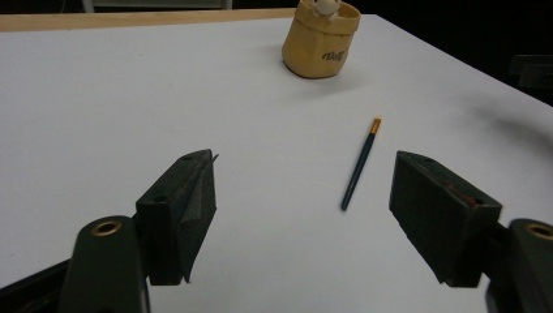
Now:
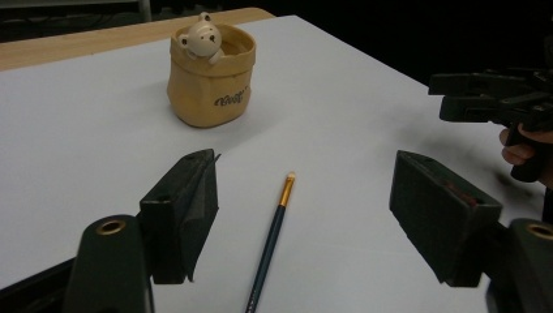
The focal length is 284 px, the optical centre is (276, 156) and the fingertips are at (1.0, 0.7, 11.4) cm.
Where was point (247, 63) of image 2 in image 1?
[352, 26]
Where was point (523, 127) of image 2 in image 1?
out of view
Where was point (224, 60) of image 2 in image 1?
[338, 20]
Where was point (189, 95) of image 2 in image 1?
[305, 48]
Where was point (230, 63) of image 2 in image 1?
[342, 23]
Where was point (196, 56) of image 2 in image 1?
[319, 14]
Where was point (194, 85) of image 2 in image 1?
[312, 39]
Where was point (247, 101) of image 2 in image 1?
[343, 63]
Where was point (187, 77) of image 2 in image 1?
[306, 33]
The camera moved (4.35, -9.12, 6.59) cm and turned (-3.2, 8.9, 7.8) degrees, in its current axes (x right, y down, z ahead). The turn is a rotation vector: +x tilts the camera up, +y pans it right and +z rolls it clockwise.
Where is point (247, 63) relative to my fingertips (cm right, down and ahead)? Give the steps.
Match in image 1: (352, 26)
Lens distortion: small
Without the rotation = (352, 26) rotated by (3.2, -8.9, -7.8) degrees = (289, 4)
Parallax in y = 4 − 63 = -59 px
Pixels from centre = 4 − 156 = -152 px
Depth = (focal length × move down − pixels from centre × move ahead) / parallax = (284 × (-9.12) − (-152) × 6.59) / (-59) = (-2590.08 − (-1001.68)) / (-59) = -1588.4 / (-59) = 26.9 cm
Right of the camera = (x − centre x) × depth / focal length = (247 − 276) × 26.9 / 284 = -2.7 cm
Down from the camera = (y − centre y) × depth / focal length = (63 − 156) × 26.9 / 284 = -8.8 cm
From the fingertips = (right, down, depth) − fingertips = (-2.7, -8.8, 26.9) − (1.0, 0.7, 11.4) = (-3.7, -9.5, 15.5) cm
Is that point where the fingertips would close? no
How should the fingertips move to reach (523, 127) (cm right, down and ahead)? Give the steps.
Match in image 1: out of view, so can't triangulate
Estimated depth ≈ 24.1 cm
Right of the camera ≈ 21.2 cm
Down from the camera ≈ -2.6 cm
From the fingertips = (right, down, depth) − fingertips = (21.2, -2.6, 24.1) − (1.0, 0.7, 11.4) = (20.2, -3.3, 12.7) cm
Is that point where the fingertips would close? no
